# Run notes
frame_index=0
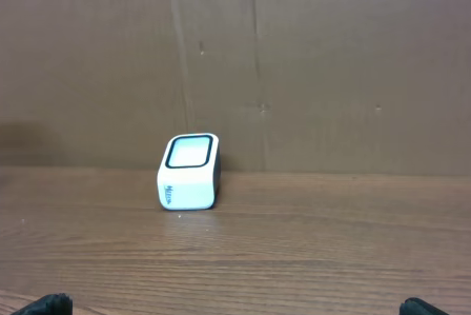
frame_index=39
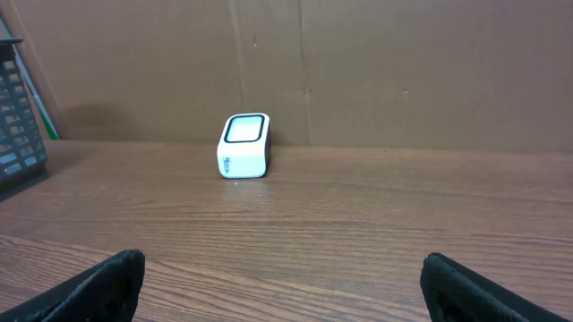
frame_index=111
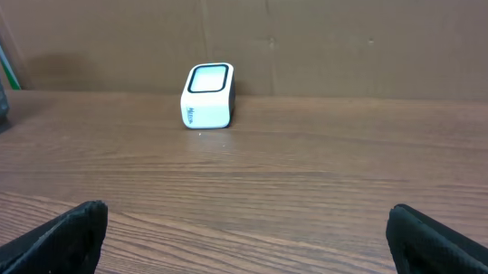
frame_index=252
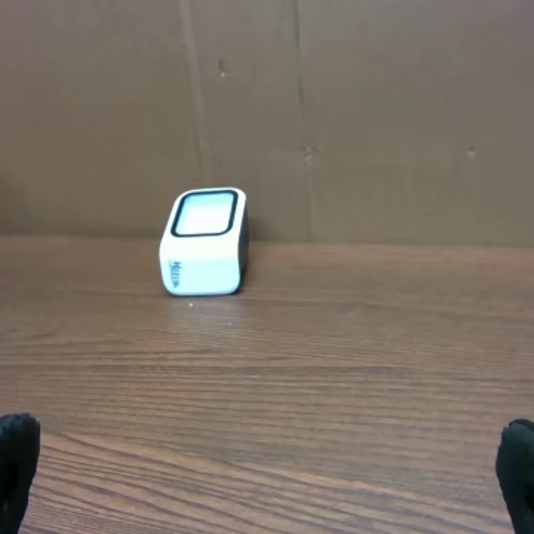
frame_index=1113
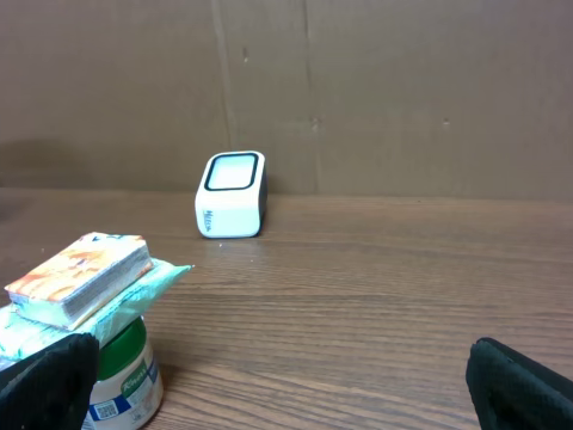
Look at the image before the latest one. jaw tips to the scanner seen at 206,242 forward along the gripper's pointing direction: 0.42 metres
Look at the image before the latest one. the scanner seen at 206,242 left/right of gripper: Left
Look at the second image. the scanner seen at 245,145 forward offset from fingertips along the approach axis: 0.42 metres
